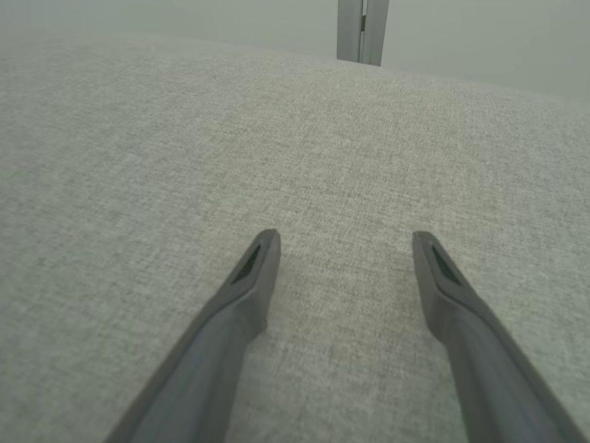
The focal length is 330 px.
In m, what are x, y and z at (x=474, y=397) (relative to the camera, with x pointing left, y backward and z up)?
(-0.034, -0.061, -0.034)

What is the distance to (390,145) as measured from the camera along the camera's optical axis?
0.154m

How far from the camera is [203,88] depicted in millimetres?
202

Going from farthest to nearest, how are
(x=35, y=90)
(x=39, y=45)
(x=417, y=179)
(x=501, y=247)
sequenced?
(x=39, y=45), (x=35, y=90), (x=417, y=179), (x=501, y=247)

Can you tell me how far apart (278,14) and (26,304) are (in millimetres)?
561

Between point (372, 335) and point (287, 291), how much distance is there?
28mm

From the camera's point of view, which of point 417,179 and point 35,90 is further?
point 35,90

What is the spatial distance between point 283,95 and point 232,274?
0.444 ft

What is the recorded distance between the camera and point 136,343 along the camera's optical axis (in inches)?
3.78

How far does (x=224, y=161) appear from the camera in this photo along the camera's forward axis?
0.149 metres

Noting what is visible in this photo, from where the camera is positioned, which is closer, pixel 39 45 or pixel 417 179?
pixel 417 179

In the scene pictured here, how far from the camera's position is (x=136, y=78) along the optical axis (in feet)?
0.709

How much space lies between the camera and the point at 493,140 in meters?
0.159

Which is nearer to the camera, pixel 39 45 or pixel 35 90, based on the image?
pixel 35 90

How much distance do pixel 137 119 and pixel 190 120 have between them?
0.028 m

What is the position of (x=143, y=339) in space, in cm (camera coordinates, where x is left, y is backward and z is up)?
(4.1, -9.7, -3.2)

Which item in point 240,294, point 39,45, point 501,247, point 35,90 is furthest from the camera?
point 39,45

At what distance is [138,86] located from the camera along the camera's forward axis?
0.207m

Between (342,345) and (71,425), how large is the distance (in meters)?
0.068

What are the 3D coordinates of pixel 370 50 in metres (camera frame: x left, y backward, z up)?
(-0.122, -0.520, 0.277)

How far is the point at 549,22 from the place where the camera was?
399mm

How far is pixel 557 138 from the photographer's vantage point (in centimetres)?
16.2

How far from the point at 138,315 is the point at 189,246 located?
2.6 centimetres
